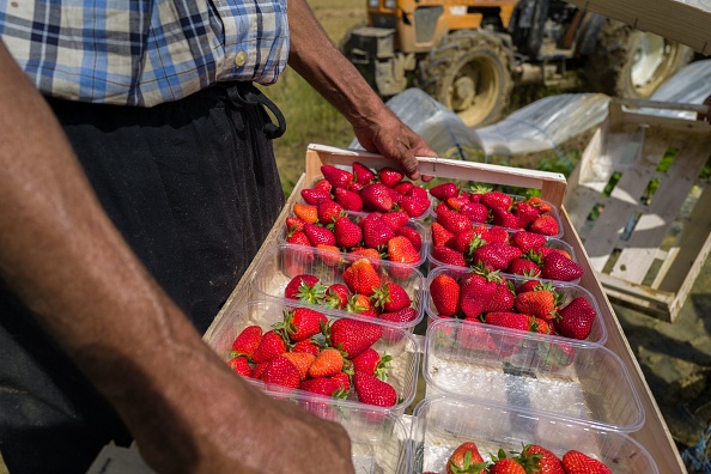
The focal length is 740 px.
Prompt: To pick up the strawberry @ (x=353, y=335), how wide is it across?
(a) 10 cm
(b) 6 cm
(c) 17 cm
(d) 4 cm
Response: d

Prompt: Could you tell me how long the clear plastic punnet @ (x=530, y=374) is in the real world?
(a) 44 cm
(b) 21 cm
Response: b

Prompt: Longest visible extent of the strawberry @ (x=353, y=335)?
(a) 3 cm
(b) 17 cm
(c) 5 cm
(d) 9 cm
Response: c

